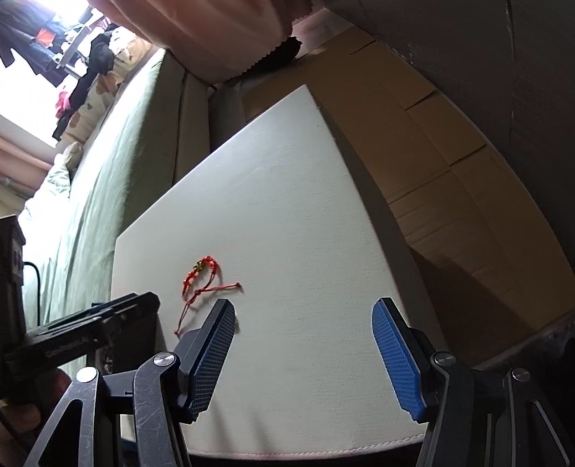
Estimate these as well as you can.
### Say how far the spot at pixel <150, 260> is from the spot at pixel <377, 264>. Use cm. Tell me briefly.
Looks like 31.7 cm.

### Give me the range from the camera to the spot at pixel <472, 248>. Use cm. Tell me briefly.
I'd say 50.8 cm.

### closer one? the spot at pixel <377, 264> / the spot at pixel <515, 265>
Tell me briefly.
It's the spot at pixel <377, 264>.

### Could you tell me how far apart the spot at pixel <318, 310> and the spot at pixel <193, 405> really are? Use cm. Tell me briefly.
The distance is about 14.1 cm.

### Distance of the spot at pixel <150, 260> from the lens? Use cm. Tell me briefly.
The depth is 36.8 cm.

